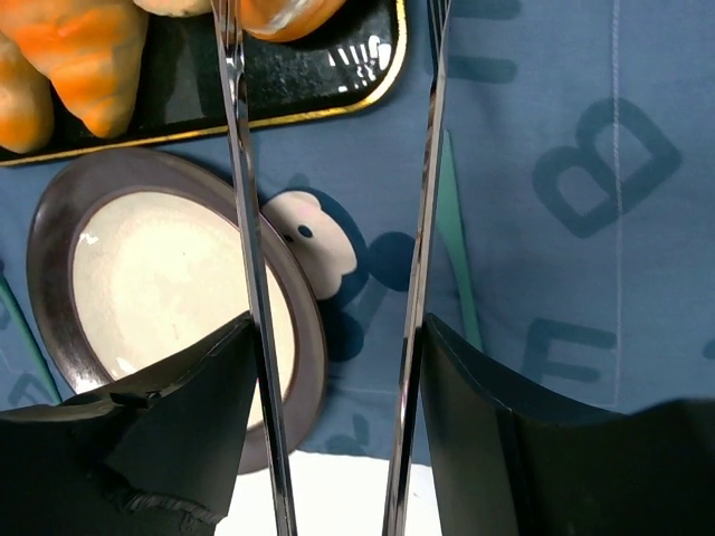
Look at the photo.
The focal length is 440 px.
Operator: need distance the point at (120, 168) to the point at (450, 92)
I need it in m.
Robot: 0.185m
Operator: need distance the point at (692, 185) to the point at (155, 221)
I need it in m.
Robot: 0.281m
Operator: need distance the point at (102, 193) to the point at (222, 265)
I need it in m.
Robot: 0.085m
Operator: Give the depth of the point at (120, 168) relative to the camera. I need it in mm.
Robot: The camera is 246mm from the point at (120, 168).
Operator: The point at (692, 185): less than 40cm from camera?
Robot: yes
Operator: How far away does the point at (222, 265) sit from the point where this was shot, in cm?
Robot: Maybe 26.5cm.
